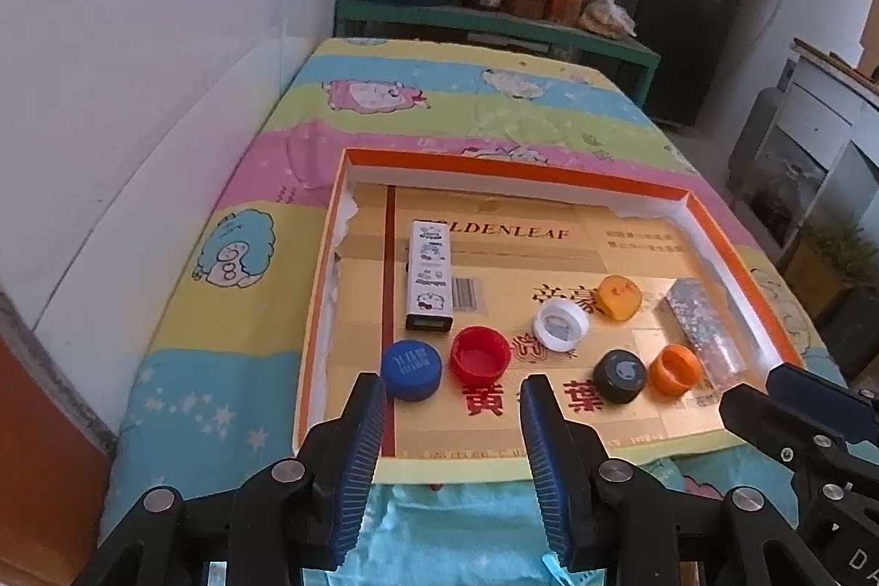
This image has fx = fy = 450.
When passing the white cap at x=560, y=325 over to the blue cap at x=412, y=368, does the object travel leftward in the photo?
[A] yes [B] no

A

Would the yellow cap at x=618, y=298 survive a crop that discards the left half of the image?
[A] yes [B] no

A

